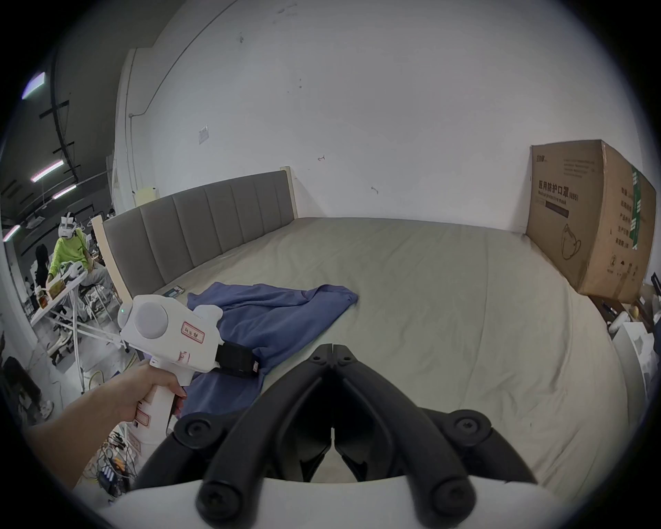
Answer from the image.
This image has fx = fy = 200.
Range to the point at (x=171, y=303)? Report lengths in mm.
approximately 165 mm
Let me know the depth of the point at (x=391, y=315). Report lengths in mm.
approximately 385 mm
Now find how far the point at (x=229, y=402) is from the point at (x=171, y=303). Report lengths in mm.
approximately 184 mm
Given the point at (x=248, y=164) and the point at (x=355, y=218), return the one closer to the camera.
the point at (x=355, y=218)
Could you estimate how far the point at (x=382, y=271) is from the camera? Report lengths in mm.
approximately 552 mm
